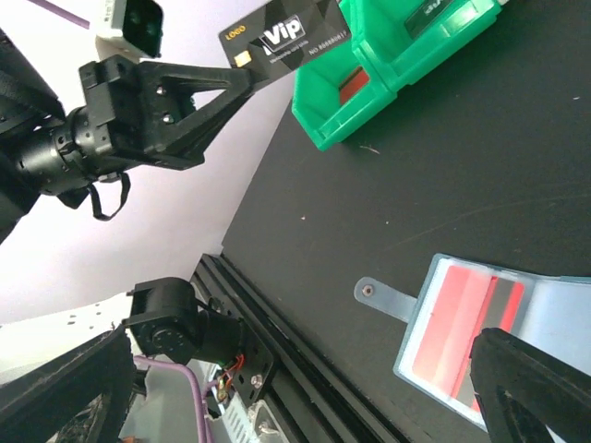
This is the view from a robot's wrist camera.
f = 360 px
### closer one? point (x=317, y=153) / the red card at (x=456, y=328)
The red card at (x=456, y=328)

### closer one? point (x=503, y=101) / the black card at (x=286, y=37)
The black card at (x=286, y=37)

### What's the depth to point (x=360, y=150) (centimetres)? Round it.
45 cm

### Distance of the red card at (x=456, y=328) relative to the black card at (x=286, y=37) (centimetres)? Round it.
23 cm

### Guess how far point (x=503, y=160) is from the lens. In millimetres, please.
287 mm

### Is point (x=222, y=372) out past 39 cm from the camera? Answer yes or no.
Yes

